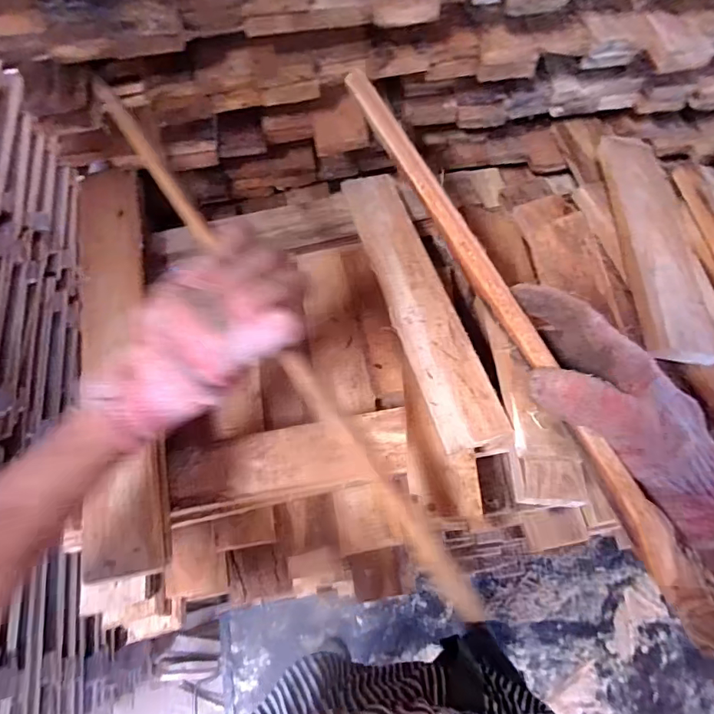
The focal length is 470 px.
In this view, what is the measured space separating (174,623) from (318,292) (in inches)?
16.63

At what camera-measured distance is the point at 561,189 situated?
72.3cm

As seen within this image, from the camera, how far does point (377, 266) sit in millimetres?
545

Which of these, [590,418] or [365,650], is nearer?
[590,418]

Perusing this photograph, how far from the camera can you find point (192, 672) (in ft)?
4.736

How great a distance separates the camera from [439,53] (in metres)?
0.532

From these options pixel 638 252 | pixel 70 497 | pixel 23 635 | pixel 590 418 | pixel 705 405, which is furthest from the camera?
pixel 23 635

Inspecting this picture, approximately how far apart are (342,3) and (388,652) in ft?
4.195

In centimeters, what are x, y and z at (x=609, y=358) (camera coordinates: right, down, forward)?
(15.6, 0.1, 29.1)

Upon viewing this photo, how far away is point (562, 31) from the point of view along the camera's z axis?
1.789ft

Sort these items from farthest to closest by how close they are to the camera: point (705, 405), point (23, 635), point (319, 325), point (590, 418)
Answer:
point (23, 635)
point (319, 325)
point (705, 405)
point (590, 418)

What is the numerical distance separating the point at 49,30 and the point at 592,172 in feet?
2.106

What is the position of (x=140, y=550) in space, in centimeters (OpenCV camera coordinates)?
(-18.5, 16.5, 40.3)

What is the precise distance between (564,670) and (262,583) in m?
1.040

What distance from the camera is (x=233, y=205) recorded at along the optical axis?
72.8 centimetres

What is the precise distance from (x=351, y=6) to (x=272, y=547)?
1.796ft

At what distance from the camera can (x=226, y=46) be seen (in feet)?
1.748

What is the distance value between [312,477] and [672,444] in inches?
12.22

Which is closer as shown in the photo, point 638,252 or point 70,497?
point 70,497

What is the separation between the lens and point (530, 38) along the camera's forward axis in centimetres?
54.0

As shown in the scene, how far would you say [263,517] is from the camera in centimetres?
49.1

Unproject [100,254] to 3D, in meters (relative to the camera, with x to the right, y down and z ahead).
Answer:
(-0.294, -0.118, 0.543)

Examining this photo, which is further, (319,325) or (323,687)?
(319,325)
